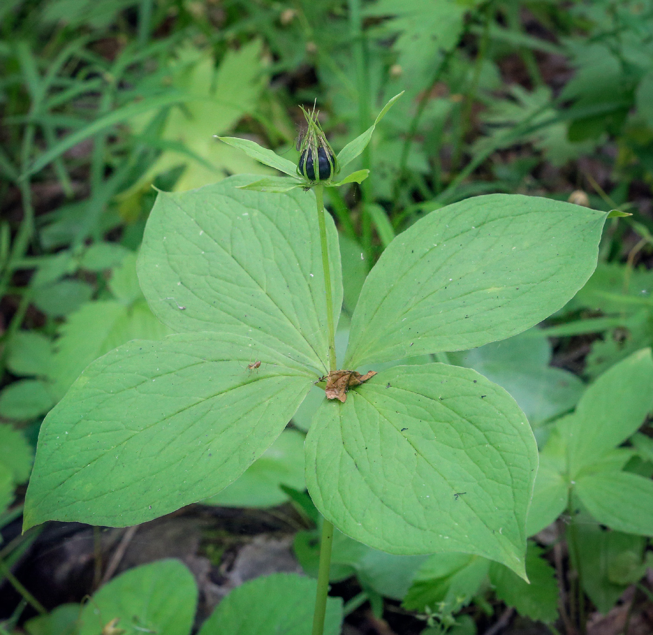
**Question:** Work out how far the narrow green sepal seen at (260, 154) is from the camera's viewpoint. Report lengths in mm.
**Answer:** 230 mm

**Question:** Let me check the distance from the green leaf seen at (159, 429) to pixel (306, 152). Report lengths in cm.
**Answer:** 8.7 cm

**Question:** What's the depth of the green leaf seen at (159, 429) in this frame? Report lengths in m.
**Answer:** 0.238 m

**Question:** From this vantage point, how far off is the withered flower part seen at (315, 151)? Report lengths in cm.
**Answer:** 22.4 cm

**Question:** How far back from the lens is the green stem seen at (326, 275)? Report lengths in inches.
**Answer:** 9.6 in

